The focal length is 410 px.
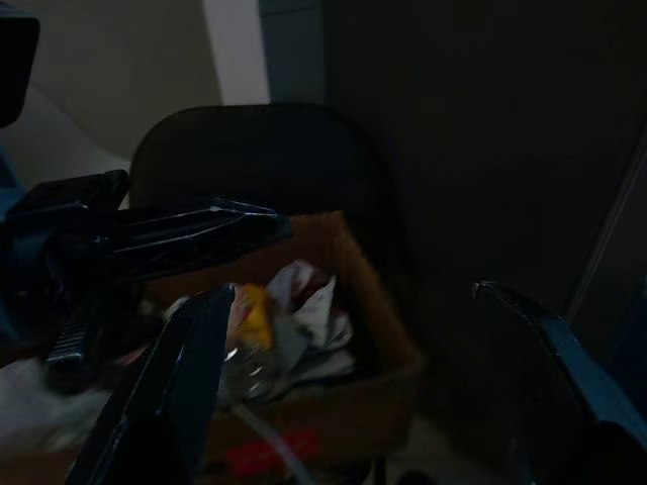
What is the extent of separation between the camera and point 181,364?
75 mm

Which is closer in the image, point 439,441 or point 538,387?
point 538,387

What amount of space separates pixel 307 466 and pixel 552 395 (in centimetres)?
41.8

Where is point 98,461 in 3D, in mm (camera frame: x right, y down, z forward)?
(-34, 35, 63)

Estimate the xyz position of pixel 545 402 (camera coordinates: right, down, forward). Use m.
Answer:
(0.041, 0.031, 0.076)

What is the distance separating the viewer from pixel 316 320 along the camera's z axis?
46.2 centimetres

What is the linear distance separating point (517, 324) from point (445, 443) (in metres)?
0.898

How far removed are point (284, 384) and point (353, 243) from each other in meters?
0.207

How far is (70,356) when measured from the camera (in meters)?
0.140

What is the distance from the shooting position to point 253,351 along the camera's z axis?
40.7 centimetres

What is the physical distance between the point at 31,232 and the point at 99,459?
11.2 cm

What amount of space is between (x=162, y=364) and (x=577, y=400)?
7.2cm

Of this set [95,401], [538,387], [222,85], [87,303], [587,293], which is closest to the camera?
[538,387]

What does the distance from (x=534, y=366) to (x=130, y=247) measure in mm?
144

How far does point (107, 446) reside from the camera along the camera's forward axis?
2.50 inches

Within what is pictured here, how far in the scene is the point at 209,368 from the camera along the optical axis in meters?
0.091

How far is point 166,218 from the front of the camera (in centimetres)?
16.8

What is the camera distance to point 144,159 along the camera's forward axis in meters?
0.628

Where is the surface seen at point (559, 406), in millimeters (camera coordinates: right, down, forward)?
(42, 30, 72)

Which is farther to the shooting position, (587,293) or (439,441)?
(439,441)

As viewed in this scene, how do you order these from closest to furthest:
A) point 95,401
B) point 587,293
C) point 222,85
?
1. point 95,401
2. point 587,293
3. point 222,85

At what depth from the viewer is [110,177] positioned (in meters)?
0.188

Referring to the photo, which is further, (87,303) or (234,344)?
(234,344)
